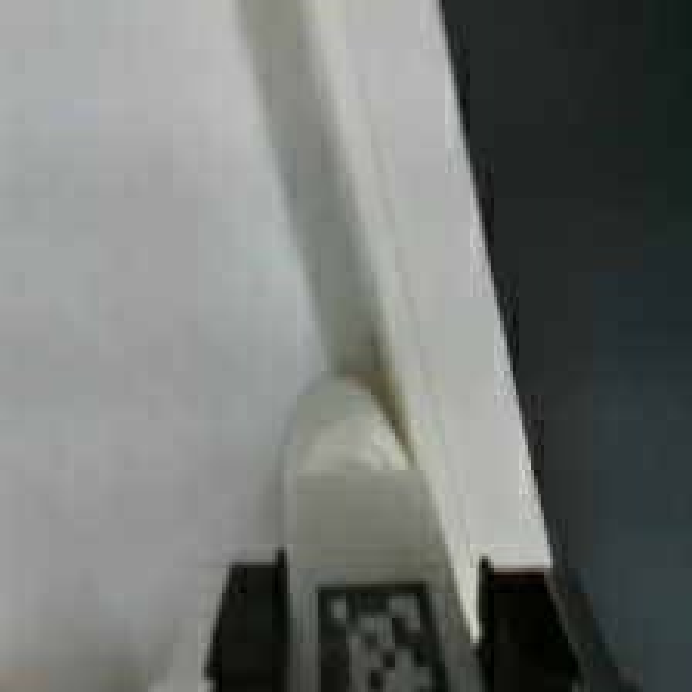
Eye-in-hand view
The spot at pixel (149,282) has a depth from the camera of 131 millimeters.
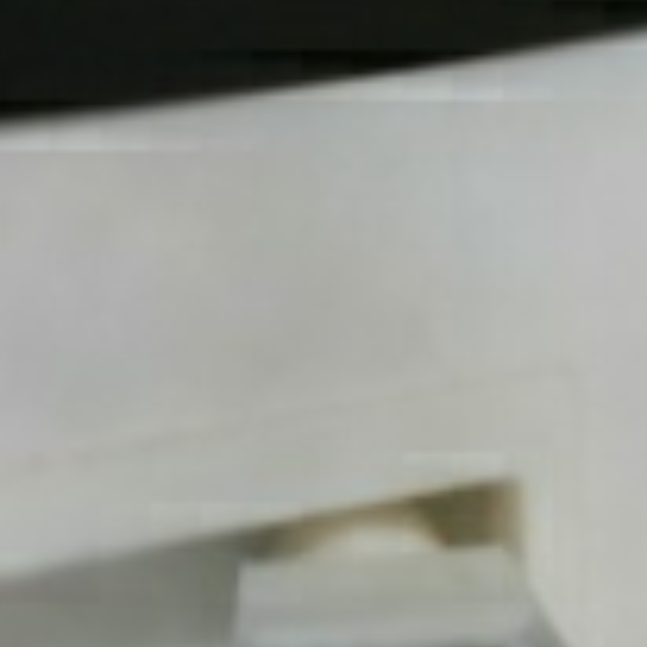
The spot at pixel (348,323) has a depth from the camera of 110 millimeters.
